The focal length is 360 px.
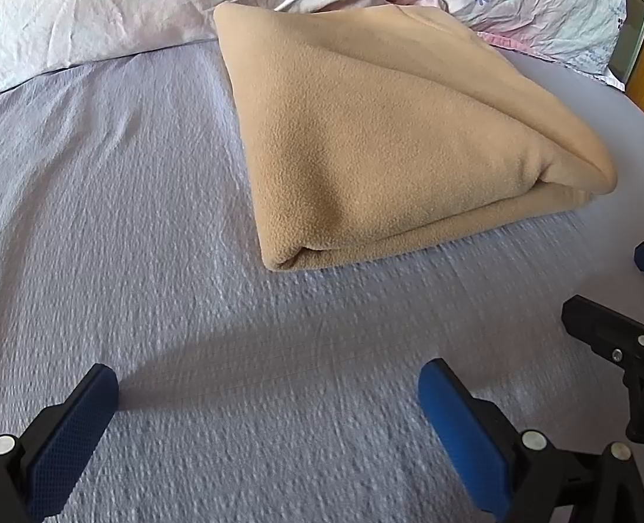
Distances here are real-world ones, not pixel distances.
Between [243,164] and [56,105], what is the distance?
180mm

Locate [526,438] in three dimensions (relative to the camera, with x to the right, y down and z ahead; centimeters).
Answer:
(4.9, 4.0, 6.8)

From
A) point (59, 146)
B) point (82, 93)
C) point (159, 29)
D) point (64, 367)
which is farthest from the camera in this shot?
point (159, 29)

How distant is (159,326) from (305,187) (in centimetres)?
7.3

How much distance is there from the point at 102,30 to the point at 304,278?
11.09 inches

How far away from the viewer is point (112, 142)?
0.181 m

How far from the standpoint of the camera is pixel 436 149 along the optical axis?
0.449 ft

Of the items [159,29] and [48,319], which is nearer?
[48,319]

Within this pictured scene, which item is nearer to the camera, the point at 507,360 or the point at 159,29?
the point at 507,360

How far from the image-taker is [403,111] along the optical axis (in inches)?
5.45

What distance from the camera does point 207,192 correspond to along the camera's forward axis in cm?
16.2

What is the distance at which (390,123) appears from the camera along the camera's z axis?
0.137 metres

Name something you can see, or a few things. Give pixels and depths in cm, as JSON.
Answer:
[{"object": "lavender bedspread", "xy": [94, 245], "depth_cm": 13.6}]

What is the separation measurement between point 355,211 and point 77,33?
29.1 centimetres

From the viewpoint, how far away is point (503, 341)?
138 mm

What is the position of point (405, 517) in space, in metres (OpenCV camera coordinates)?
(0.031, 0.082, 0.095)

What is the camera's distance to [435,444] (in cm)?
11.1

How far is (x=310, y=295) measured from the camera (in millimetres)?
139
